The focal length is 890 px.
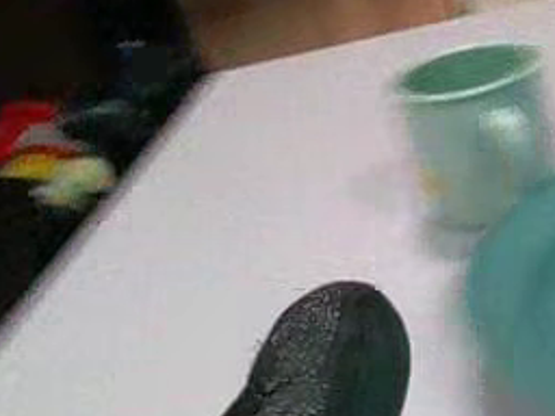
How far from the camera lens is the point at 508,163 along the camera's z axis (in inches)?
16.77

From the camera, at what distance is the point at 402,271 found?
43.8cm

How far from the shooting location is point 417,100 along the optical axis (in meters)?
0.444

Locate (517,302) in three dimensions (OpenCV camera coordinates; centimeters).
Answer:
(9.5, 3.8, 34.2)

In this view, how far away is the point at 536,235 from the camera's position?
1.244 ft

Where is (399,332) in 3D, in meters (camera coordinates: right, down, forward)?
(0.014, 0.014, 0.100)

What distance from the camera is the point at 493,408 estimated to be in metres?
0.323

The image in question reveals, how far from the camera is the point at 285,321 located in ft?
0.301

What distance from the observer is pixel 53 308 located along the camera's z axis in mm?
545

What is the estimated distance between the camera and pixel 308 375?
0.256 feet

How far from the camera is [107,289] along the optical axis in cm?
54.4

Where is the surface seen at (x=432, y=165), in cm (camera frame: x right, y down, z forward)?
(8.1, -2.2, 46.1)
